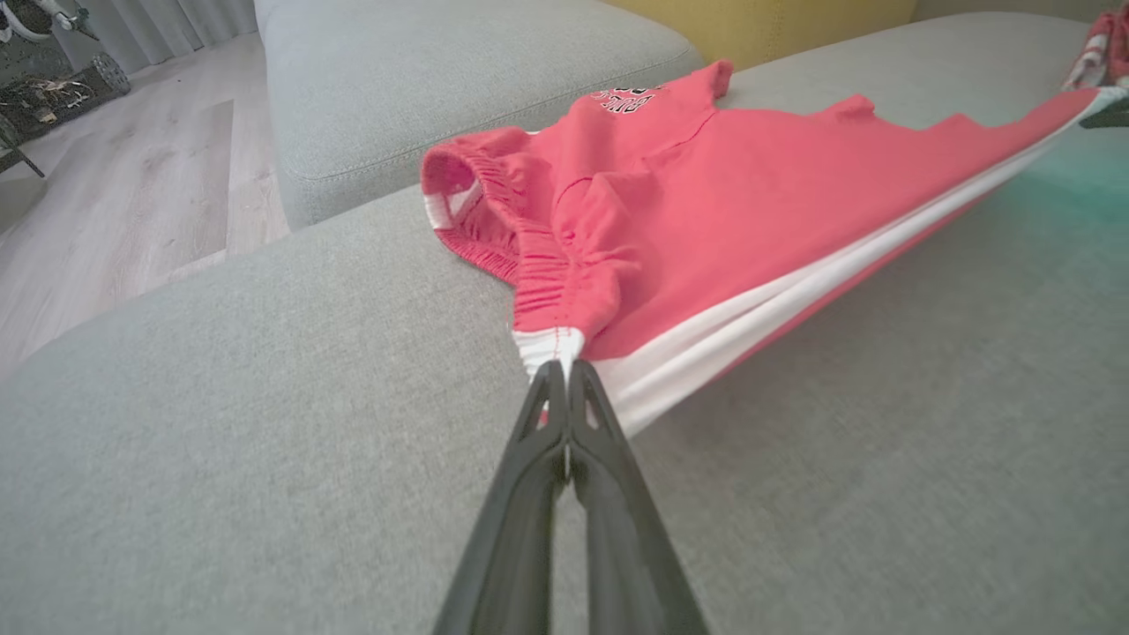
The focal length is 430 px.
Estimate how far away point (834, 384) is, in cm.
16.3
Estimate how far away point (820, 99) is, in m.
0.31
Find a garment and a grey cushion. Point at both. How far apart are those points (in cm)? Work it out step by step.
Garment: pixel (676, 219), depth: about 20.5 cm
Grey cushion: pixel (398, 76), depth: about 51.2 cm
Offset in the image plane: about 36.2 cm
Depth offset = 51.2 - 20.5 = 30.7 cm
Straight-line distance = sqrt(offset in the image plane^2 + depth offset^2) = sqrt(36.2^2 + 30.7^2) = 47.5 cm
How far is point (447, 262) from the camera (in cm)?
24.1
